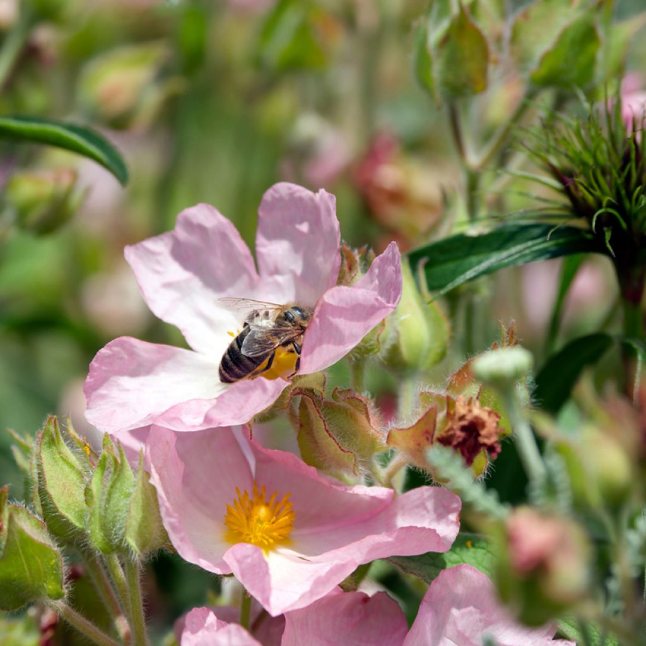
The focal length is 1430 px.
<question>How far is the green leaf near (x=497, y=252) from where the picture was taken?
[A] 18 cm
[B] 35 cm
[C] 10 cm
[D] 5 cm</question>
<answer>A</answer>
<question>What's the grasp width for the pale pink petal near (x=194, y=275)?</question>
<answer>2 cm</answer>
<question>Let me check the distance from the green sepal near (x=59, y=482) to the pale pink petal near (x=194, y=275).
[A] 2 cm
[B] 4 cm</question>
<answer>B</answer>
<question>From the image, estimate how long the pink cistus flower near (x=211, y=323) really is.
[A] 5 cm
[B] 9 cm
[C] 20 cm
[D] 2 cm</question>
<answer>A</answer>
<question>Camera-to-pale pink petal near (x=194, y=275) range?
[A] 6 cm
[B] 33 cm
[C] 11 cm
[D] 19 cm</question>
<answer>D</answer>
